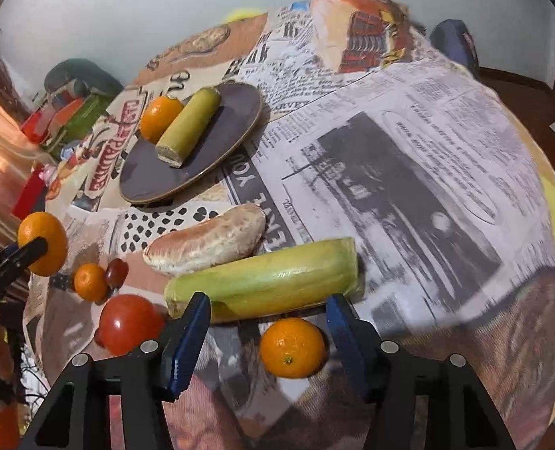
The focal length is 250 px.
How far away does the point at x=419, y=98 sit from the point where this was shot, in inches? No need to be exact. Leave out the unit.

8

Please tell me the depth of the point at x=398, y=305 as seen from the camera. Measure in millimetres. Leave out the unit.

123

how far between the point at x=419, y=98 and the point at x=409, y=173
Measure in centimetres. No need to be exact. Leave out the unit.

10

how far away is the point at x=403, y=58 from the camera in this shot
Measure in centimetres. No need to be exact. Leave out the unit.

24

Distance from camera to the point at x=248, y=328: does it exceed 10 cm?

yes

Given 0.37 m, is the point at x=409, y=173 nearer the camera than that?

yes

